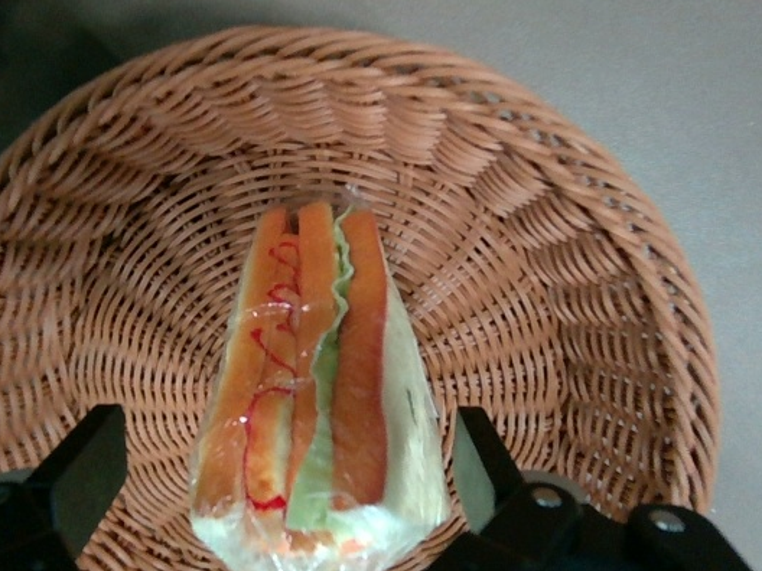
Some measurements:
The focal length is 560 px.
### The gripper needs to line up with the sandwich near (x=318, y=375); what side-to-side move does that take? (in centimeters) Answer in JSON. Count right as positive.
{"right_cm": 0.7}

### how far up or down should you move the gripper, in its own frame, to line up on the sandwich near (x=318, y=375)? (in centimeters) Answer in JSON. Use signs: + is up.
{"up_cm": 1.9}

